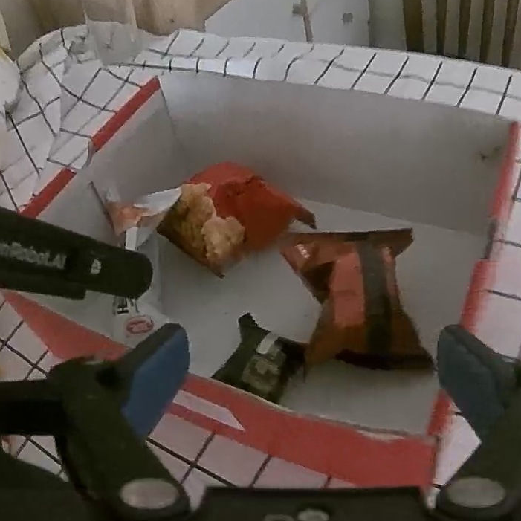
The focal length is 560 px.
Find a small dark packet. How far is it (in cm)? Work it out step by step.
Position in the image: (261, 365)
Edges: (236, 348), (293, 374)
Apparent size = √((293 - 236)² + (374 - 348)²) = 63 px
True size ≈ 3.5 cm
Distance = focal length × true size / apparent size = 560 × 3.5 / 63 = 31.1 cm
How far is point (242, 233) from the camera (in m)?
0.364
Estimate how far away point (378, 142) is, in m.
0.363
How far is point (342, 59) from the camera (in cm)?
57.6
